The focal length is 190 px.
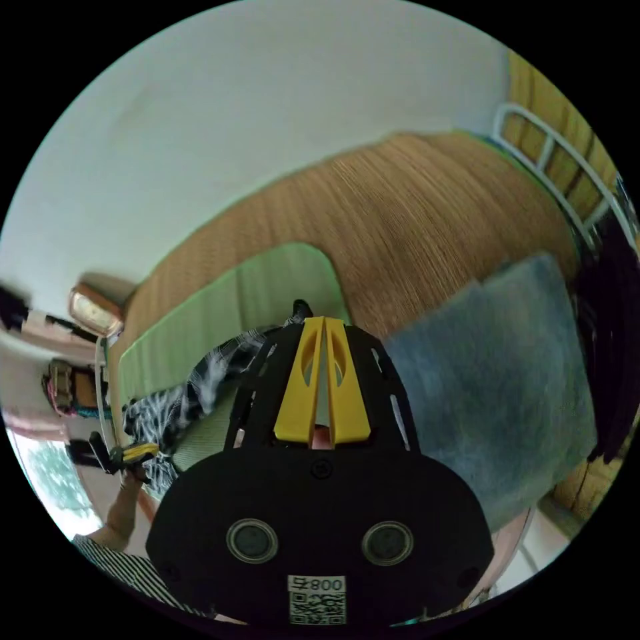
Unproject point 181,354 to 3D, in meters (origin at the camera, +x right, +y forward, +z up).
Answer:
(-0.400, 0.440, -0.079)

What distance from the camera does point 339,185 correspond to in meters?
0.396

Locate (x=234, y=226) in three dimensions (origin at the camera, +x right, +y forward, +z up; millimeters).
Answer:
(-262, 474, 296)

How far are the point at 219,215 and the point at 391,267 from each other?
58.4cm

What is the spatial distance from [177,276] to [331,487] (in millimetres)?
730

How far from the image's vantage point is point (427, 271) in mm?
303

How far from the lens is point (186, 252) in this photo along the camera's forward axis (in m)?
0.533

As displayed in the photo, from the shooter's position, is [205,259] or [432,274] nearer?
[432,274]

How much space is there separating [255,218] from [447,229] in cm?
47.7

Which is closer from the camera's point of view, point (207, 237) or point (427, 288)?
point (427, 288)

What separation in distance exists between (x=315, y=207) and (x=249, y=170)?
26.5 cm

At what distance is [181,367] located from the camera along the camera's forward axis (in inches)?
17.06

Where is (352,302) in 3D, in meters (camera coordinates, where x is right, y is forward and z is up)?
(0.053, 0.332, 0.043)

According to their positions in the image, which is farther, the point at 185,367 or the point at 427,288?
the point at 185,367

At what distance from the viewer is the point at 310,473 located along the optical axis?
1.73 inches

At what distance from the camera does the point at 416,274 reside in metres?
0.307

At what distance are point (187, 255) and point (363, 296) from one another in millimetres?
607

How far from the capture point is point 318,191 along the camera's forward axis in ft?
1.347

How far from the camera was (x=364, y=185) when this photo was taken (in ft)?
1.235

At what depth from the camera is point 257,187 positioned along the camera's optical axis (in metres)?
0.487

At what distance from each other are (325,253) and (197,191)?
478 mm
